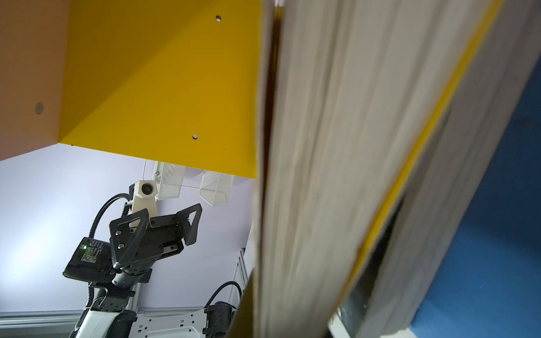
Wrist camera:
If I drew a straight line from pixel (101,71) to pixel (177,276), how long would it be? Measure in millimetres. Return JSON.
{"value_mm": 909}

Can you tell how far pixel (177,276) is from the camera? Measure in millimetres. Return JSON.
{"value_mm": 928}

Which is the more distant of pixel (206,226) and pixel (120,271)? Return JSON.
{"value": "pixel (206,226)"}

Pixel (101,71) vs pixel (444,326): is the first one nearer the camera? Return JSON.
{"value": false}

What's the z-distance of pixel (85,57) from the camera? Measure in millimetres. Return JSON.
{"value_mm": 207}

